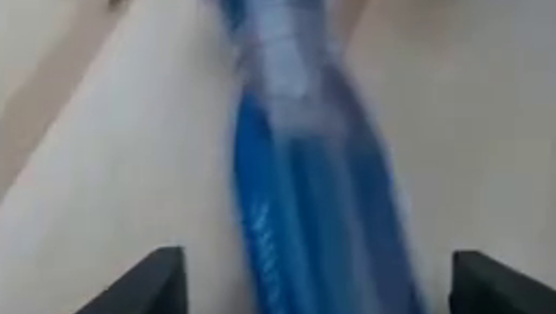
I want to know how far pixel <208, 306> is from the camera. I'd say 0.113 meters.
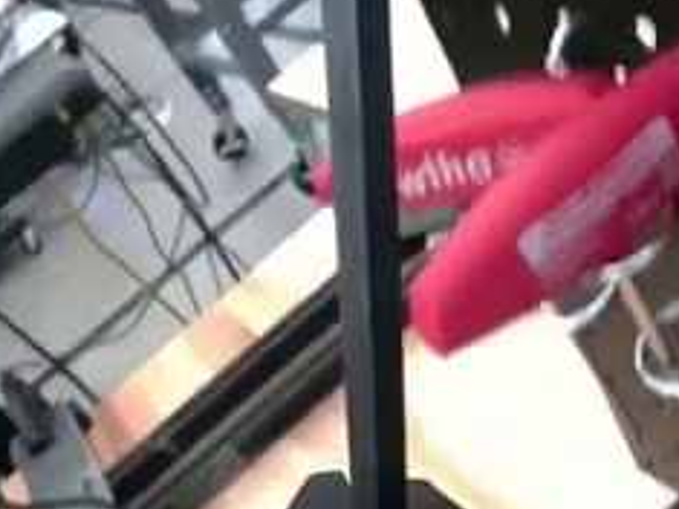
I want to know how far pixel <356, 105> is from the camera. I'd say 0.078 meters.
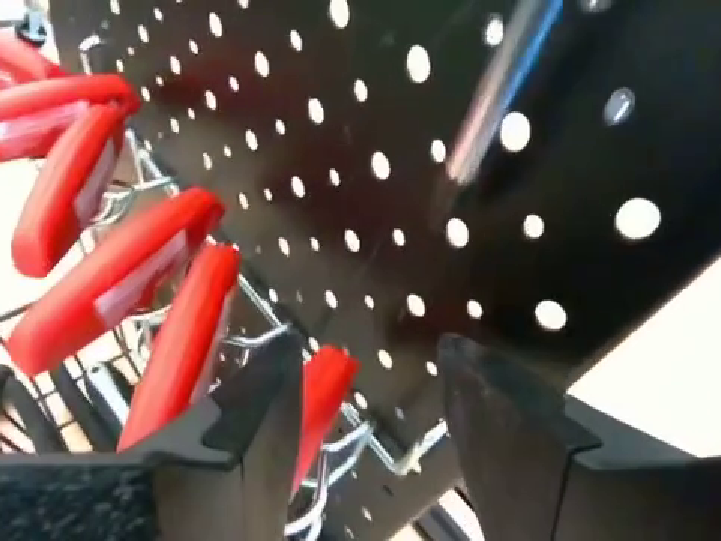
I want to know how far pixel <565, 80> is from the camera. I'd say 0.086 meters.
